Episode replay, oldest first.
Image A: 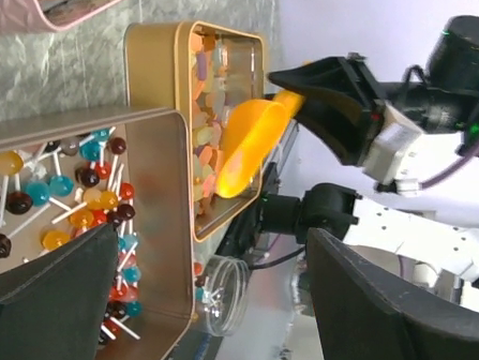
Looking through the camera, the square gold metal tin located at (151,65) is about 12.9 inches away.
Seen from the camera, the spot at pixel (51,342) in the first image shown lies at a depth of 3.7 inches.
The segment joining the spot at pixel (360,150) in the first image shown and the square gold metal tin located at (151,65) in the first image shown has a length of 8.7 inches.
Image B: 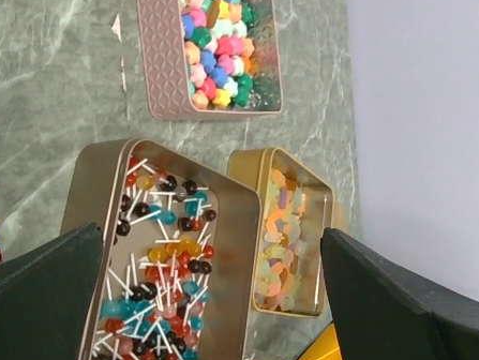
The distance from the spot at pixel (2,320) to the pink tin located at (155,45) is 13.0 inches.
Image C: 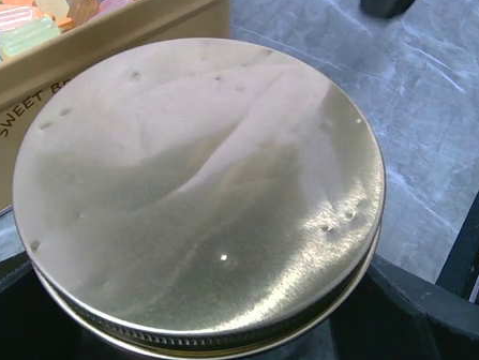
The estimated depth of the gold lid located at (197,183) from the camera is 3.4 inches.
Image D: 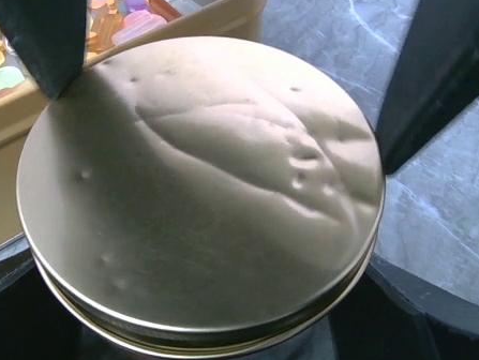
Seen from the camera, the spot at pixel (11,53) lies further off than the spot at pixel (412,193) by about 1.1 inches.
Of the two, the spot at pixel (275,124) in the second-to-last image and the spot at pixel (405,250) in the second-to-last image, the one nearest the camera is the spot at pixel (275,124) in the second-to-last image.
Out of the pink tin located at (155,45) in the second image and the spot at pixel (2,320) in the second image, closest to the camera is the spot at pixel (2,320) in the second image.
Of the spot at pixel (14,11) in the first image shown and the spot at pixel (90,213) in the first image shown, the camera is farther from the spot at pixel (90,213) in the first image shown.
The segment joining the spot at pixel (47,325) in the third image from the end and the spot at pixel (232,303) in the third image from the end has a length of 13.3 inches.
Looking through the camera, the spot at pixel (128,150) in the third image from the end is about 11.7 inches away.
